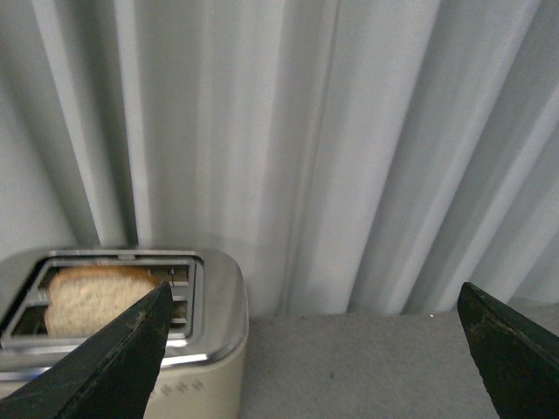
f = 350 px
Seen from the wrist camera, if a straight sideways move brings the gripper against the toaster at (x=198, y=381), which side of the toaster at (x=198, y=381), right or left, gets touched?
Right.

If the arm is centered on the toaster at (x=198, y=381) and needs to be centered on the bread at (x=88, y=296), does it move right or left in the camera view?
Left.

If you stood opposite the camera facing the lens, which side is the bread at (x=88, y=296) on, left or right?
Right.

